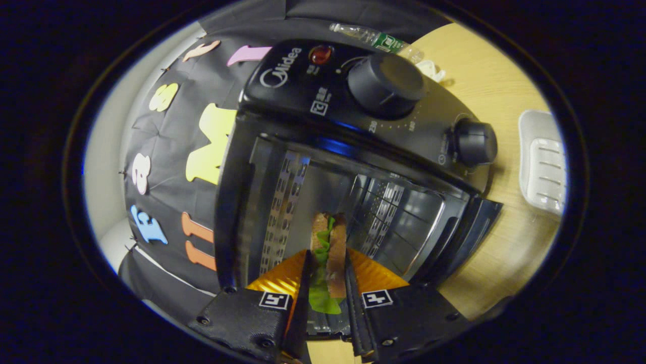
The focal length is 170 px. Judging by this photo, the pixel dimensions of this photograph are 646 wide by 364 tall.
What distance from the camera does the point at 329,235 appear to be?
0.123 metres

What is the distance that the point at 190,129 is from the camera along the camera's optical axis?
47.1 cm

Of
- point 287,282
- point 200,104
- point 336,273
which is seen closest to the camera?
point 287,282

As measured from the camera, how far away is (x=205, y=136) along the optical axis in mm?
482

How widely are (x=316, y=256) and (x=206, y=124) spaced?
0.669 metres

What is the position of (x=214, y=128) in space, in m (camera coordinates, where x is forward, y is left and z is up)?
(0.480, 0.415, 0.245)

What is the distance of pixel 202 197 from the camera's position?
19.77 inches

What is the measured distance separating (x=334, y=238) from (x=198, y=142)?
663 millimetres

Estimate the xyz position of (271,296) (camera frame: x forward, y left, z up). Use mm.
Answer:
(58, 25, -60)

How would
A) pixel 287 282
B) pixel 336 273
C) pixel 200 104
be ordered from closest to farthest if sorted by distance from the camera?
pixel 287 282 < pixel 336 273 < pixel 200 104

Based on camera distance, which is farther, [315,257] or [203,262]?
[203,262]

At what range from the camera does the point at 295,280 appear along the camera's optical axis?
8.3 centimetres

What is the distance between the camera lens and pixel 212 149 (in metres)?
0.491

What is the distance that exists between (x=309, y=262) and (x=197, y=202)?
62.4 centimetres

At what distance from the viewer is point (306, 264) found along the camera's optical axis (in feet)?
0.344

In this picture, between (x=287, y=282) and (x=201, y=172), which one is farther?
(x=201, y=172)

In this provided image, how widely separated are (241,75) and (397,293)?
0.772m

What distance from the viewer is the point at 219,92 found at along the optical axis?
45.4 centimetres

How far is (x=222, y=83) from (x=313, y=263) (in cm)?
76.3

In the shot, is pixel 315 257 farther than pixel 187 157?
No

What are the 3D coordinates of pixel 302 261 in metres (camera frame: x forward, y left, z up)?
(0.110, 0.017, -0.065)

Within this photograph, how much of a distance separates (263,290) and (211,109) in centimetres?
70.6

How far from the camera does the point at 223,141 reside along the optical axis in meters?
0.492
